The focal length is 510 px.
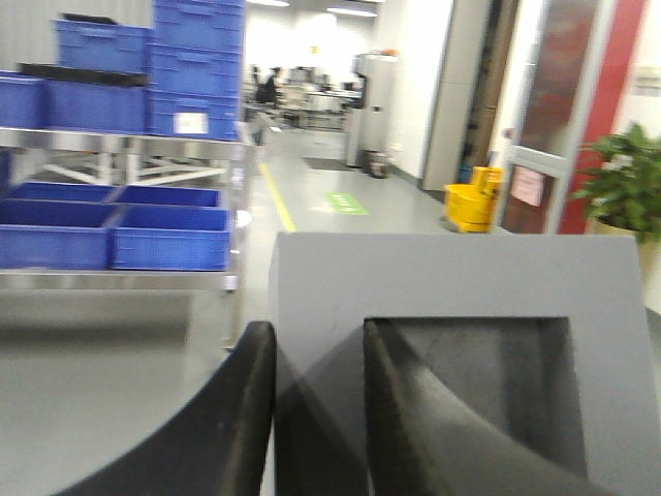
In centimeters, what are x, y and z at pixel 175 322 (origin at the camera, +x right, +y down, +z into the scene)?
(-66.0, 44.3, 234.0)

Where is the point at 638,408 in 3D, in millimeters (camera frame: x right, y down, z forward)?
(91, 52, 146)

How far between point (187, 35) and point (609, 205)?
6.980 ft

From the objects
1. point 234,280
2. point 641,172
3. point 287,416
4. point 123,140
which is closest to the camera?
point 287,416

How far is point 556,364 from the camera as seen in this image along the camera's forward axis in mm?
152

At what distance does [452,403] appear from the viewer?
83mm

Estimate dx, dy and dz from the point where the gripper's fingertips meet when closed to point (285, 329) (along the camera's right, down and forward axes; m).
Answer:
(-0.008, -0.005, 0.002)

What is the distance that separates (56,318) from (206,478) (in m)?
2.520

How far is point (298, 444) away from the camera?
116mm

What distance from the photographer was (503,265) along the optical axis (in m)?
0.149

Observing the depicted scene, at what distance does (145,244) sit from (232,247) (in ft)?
1.052

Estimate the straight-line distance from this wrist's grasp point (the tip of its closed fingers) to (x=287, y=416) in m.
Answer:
0.017

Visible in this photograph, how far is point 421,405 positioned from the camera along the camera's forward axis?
0.268 feet

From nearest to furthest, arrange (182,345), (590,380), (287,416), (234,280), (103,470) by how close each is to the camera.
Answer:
1. (103,470)
2. (287,416)
3. (590,380)
4. (234,280)
5. (182,345)

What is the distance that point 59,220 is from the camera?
2090mm

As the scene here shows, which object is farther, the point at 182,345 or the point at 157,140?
the point at 182,345

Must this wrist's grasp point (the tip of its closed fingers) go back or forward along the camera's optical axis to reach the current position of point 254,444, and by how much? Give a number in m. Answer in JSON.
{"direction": "back", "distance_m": 0.032}

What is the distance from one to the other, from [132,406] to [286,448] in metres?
1.842

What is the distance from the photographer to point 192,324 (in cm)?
233.4

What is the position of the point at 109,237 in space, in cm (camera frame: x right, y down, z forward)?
(-76.5, 4.1, 187.3)

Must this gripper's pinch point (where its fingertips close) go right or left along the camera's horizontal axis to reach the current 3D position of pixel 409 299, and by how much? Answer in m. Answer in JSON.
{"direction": "right", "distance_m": 0.024}

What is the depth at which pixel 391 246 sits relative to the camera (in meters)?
0.137

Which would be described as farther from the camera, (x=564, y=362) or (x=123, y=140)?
(x=123, y=140)

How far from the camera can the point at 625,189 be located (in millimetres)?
2501

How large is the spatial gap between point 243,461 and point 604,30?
3.433m

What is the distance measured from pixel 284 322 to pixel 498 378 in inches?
2.80

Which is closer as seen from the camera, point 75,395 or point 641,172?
point 75,395
